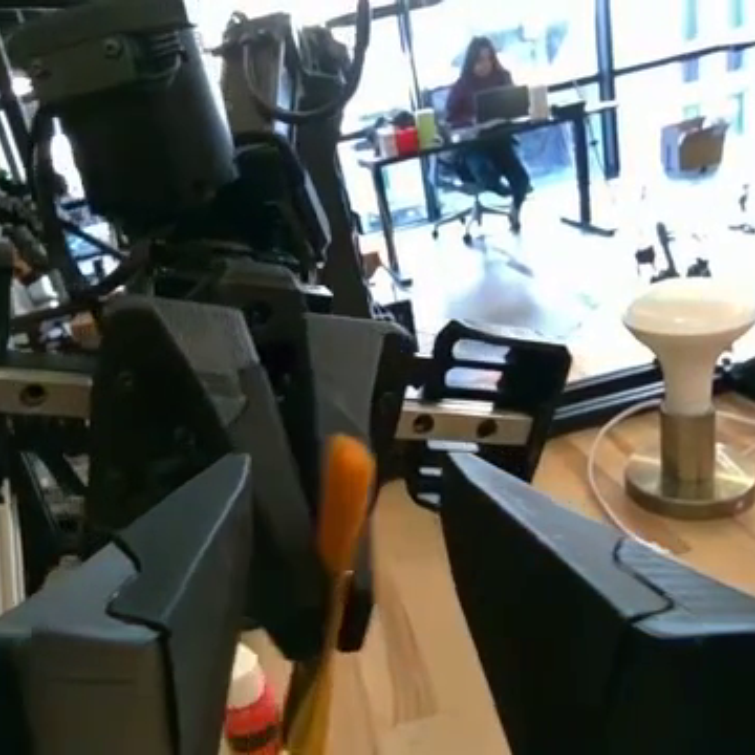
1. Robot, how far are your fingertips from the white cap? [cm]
30.2
